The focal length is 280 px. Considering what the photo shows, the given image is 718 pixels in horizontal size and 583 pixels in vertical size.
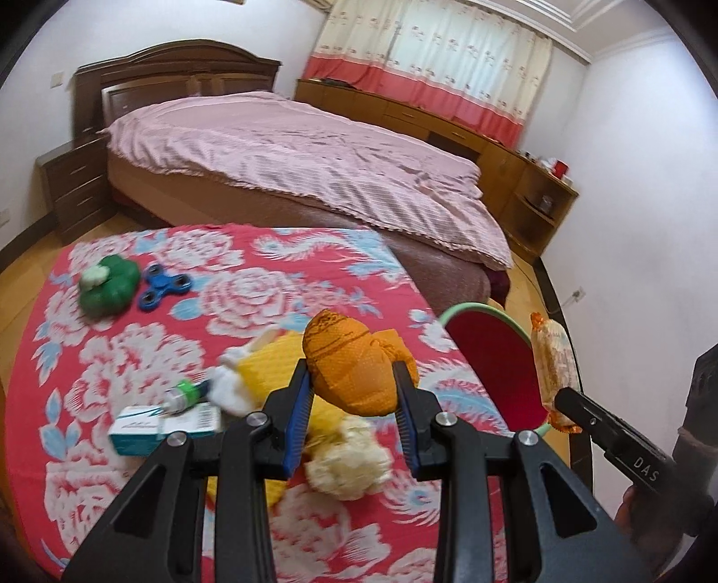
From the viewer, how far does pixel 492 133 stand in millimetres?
2426

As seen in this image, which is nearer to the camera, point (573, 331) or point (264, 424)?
point (264, 424)

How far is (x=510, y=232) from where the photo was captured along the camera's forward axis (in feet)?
7.344

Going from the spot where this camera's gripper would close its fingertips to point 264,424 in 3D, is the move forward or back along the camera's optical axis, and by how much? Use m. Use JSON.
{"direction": "back", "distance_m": 0.055}

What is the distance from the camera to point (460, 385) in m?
0.286

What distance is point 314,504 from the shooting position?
0.166 m

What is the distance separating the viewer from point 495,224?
2.477 ft

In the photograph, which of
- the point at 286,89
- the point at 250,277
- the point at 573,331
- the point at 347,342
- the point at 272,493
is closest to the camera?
the point at 347,342

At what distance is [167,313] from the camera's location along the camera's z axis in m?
0.248

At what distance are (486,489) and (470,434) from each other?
2.1 cm

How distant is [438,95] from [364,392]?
3.399m

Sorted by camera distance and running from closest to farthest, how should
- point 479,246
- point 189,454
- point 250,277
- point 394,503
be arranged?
1. point 189,454
2. point 394,503
3. point 250,277
4. point 479,246

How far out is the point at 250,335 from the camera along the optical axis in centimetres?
26.4

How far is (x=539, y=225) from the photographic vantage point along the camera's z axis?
206.6 cm

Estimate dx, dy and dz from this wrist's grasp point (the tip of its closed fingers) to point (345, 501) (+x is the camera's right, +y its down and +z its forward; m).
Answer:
(-0.008, 0.126, 0.042)

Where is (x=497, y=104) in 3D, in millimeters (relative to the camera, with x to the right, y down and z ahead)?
(1589, -2151, 2216)

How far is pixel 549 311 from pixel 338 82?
3097 millimetres

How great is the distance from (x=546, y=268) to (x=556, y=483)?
237.0 centimetres

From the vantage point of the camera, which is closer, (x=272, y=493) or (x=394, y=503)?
(x=272, y=493)

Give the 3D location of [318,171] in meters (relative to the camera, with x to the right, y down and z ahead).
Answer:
(-0.114, -0.386, 0.788)

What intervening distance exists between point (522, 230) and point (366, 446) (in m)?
2.698

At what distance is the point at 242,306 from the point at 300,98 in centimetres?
339.1

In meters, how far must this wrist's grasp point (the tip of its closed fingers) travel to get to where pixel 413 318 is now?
0.231

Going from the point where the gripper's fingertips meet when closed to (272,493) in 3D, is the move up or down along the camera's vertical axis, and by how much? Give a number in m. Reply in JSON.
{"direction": "down", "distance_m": 0.105}

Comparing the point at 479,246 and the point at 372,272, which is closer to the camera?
the point at 372,272

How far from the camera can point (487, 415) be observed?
26.2 centimetres

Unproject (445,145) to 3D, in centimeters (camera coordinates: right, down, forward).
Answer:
(95.3, -160.4, 249.1)
